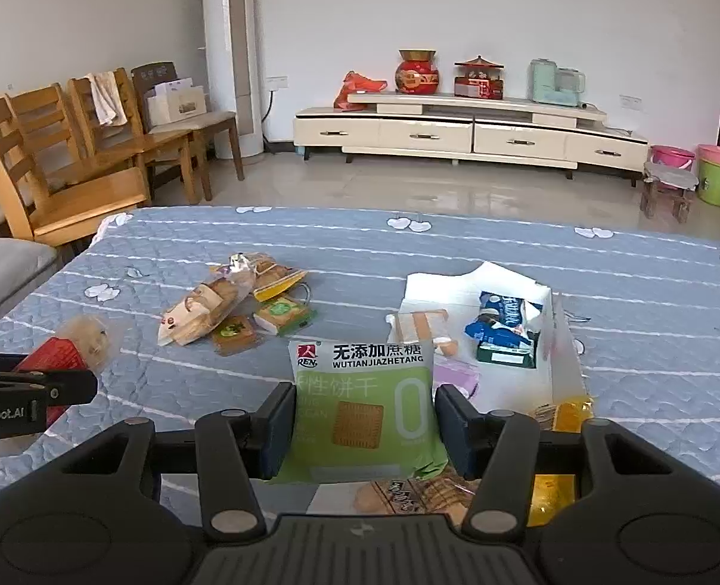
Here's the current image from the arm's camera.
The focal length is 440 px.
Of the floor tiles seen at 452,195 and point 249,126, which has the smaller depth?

floor tiles seen at 452,195

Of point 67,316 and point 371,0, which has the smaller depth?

point 67,316

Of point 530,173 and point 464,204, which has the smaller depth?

point 464,204

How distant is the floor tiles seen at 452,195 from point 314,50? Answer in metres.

1.36

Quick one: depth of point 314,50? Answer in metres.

2.58

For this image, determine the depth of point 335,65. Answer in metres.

2.60

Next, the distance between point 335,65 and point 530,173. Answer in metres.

1.41

